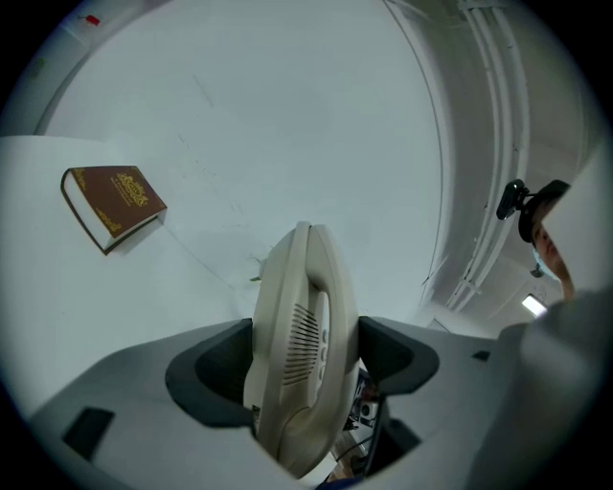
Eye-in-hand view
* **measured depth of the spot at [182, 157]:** 27.4 centimetres.
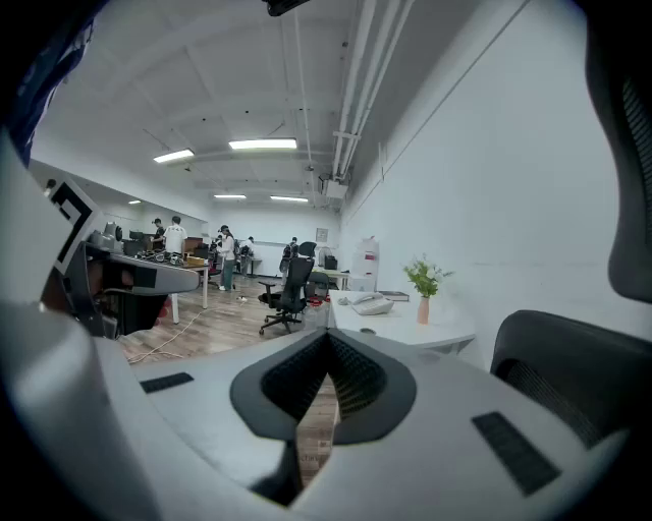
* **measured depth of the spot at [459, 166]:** 61.3 centimetres.
